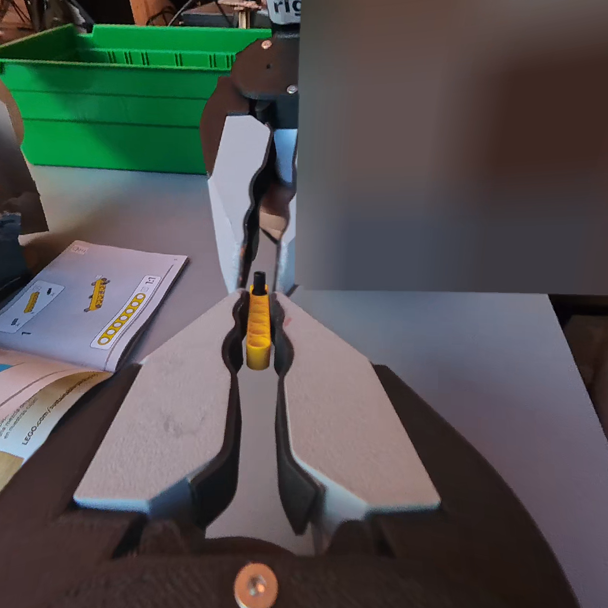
> In terms of distance to the camera, which is greater: pixel <138, 247> or pixel <11, 335>?
pixel <138, 247>
> In terms of distance to the camera, which is greater: pixel <360, 378> or pixel <453, 394>?
pixel <453, 394>
> In terms of distance to the camera, which is greater: pixel <150, 343> or pixel <273, 324>?
pixel <150, 343>
> Estimate how far pixel <360, 378> lies from pixel <132, 234> in the physical scene. (Unit: metres)
0.288
> distance camera pixel <132, 234>
(Unit: metres)
0.315
> Please give distance of pixel <453, 394> from pixel <150, 343>. (Unit: metres)
0.186
